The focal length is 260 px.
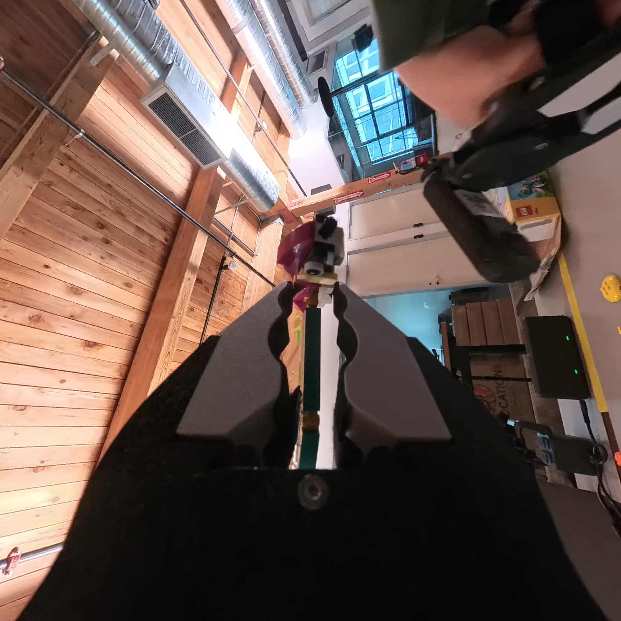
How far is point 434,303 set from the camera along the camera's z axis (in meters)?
4.04

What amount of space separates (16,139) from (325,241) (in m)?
2.98

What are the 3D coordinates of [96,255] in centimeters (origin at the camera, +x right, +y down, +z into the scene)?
(-182.7, -46.9, 222.8)

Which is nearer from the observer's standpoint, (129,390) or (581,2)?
(581,2)

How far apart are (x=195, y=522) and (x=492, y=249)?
0.22 meters

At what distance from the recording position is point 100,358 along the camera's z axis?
7.180 feet

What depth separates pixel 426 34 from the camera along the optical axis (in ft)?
0.56

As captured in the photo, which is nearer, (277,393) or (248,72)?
(277,393)

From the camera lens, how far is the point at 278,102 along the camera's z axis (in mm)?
4275

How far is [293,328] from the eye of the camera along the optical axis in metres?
4.68

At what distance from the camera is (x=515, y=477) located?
0.06 m

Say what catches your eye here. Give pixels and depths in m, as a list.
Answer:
- lego build (312,266): 0.101 m
- yellow lego box (534,210): 0.430 m

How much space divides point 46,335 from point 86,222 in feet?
3.17

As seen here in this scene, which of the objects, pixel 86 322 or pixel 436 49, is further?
pixel 86 322

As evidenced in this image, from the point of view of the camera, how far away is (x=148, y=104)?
6.944 feet

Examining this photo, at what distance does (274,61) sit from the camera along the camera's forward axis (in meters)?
3.92

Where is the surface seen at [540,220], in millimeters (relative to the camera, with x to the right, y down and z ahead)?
(374, -146, 423)

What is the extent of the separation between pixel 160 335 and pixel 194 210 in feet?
4.84
